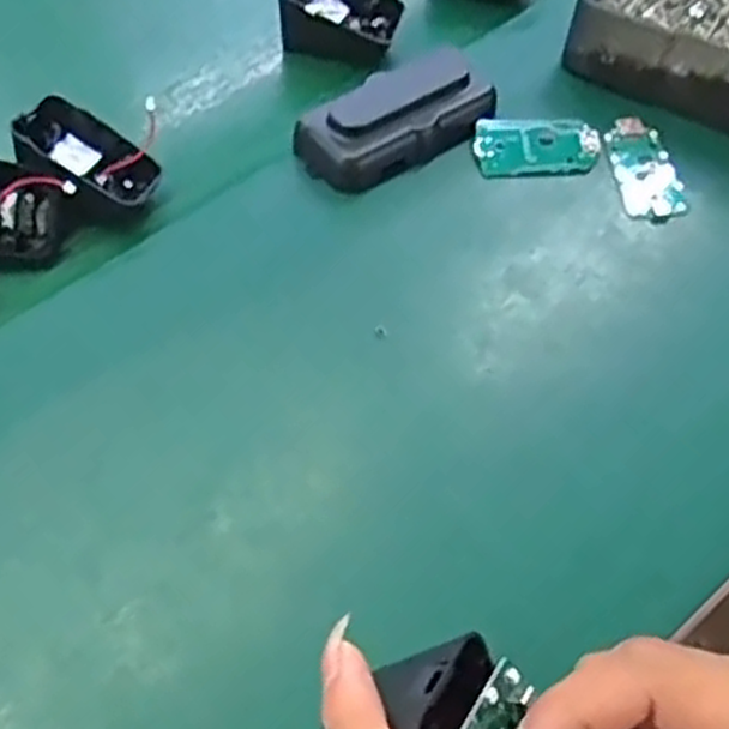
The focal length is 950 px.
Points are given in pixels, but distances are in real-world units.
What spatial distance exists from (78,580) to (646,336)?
0.279m

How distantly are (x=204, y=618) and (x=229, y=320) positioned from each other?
0.147 m

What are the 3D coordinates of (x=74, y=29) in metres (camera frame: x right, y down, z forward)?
(-0.261, -0.300, 0.865)

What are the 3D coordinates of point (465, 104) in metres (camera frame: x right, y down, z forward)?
(0.052, -0.135, 0.509)

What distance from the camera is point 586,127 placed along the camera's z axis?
1.703 feet

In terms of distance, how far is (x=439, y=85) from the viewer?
0.514 meters

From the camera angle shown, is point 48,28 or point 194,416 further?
point 48,28

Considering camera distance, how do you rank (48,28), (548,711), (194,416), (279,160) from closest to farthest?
1. (548,711)
2. (194,416)
3. (279,160)
4. (48,28)

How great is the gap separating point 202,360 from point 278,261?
0.068 metres

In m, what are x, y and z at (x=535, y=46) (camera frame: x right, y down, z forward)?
(0.098, -0.183, 0.568)

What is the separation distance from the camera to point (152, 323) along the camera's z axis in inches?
17.77

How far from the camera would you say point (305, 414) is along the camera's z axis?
1.371 feet

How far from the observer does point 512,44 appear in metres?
0.574

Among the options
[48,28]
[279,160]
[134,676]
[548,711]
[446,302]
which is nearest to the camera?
[548,711]

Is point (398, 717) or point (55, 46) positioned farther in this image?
point (55, 46)

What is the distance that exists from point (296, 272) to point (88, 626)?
196mm

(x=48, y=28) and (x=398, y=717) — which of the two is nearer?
(x=398, y=717)

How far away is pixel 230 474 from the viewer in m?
0.397

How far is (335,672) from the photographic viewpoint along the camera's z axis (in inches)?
9.23

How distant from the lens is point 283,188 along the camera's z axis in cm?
49.9

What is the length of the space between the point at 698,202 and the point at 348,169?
7.18 inches

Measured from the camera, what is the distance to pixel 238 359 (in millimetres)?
436

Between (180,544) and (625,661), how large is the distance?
0.207 m
